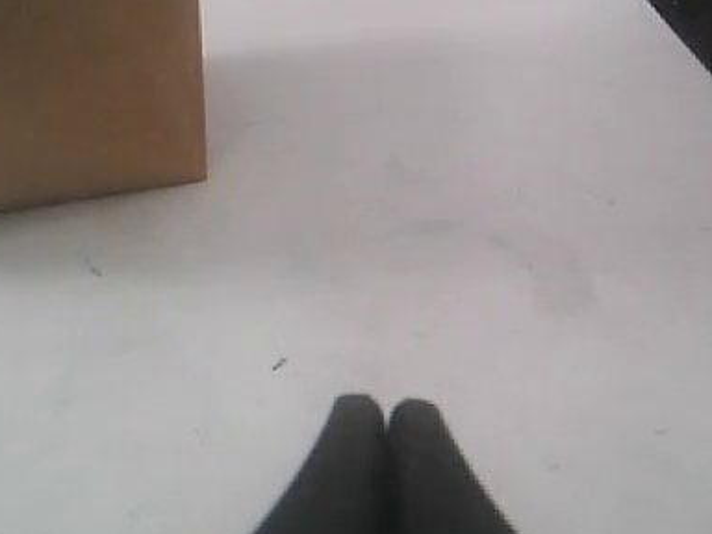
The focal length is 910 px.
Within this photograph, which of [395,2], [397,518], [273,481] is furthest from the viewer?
[395,2]

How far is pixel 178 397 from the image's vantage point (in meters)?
0.341

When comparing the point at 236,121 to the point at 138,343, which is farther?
the point at 236,121

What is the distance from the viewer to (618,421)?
0.321 m

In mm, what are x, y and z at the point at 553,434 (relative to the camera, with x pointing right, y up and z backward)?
(68, -58, -318)

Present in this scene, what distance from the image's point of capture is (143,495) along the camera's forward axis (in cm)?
30.7

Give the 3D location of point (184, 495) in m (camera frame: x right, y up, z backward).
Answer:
(-0.056, -0.074, -0.306)

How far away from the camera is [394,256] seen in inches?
15.80

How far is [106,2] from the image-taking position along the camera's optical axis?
382mm

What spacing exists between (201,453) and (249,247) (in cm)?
11.6

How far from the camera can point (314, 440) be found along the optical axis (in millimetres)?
321

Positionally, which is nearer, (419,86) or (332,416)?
(332,416)

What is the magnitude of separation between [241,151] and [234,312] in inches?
5.03

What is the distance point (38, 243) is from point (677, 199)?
0.296 m

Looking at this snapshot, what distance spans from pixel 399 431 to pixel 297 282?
281 millimetres

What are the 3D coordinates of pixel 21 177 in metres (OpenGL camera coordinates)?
(-0.146, 0.040, -0.405)

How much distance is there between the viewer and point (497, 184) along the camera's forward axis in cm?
44.3

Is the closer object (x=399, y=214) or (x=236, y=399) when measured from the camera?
(x=236, y=399)

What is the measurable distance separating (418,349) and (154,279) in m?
0.120

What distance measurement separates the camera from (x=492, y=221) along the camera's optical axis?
418 mm

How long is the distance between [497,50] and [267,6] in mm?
172

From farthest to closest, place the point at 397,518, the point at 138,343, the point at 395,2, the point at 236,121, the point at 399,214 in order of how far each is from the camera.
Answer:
1. the point at 395,2
2. the point at 236,121
3. the point at 399,214
4. the point at 138,343
5. the point at 397,518

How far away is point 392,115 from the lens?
1.643ft
